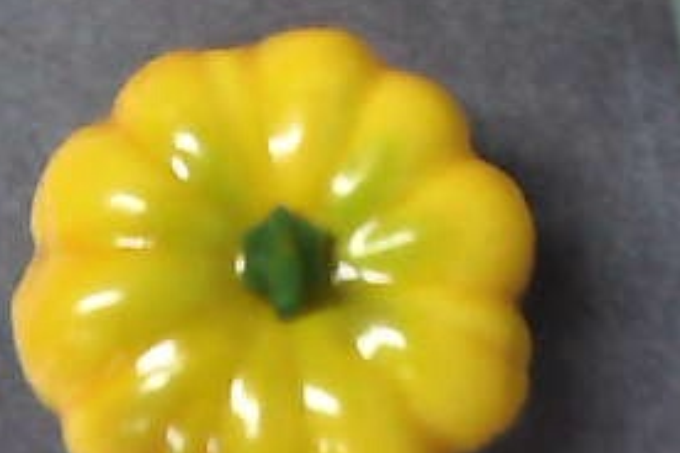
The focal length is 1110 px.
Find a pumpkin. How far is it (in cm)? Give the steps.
Position in the image: (277, 294)
Edge pixels: (21, 285), (516, 304)
Size in the image = √((516 - 21)² + (304 - 285)²) = 495 px
True size ≈ 7.3 cm
Distance from the camera = focal length × true size / size in the image = 1110 × 7.3 / 495 = 16.4 cm
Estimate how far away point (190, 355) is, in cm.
15.3
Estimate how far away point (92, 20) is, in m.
0.221
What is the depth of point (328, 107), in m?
0.165
